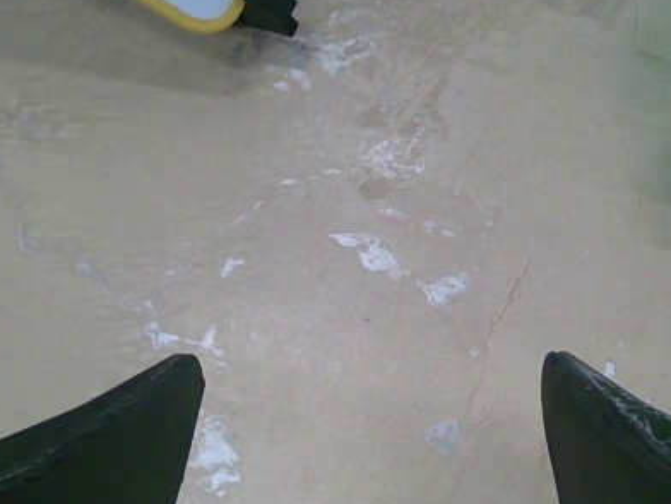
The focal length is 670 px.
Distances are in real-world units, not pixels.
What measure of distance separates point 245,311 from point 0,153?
16.1cm

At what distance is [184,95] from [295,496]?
0.213 metres

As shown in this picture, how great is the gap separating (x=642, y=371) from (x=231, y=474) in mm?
202

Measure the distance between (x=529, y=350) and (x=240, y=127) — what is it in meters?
0.186

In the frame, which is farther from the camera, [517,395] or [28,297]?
[28,297]

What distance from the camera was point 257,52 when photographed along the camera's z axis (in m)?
0.363

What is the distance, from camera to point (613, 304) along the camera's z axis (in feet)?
1.020

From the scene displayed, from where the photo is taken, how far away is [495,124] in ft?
1.103

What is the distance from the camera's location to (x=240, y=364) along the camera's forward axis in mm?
333

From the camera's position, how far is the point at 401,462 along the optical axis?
0.313 m

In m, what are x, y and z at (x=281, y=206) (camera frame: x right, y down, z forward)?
(-0.027, -0.023, 0.345)

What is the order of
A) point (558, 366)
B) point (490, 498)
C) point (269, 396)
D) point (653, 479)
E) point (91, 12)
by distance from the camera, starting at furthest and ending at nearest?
point (91, 12) → point (269, 396) → point (490, 498) → point (558, 366) → point (653, 479)

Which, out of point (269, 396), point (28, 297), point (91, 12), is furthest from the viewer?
point (91, 12)

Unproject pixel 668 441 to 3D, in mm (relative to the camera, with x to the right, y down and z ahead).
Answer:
(46, 26, 88)

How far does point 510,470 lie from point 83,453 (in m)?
0.250

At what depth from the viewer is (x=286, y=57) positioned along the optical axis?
1.180ft

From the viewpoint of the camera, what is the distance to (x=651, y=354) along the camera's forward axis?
0.304 m

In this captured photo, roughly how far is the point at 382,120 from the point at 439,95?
0.032m

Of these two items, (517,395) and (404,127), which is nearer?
(517,395)

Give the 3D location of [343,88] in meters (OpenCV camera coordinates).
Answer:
(0.005, -0.086, 0.352)

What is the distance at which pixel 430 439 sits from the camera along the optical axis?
312mm

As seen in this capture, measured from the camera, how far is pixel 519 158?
331 millimetres

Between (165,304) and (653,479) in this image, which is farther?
(165,304)
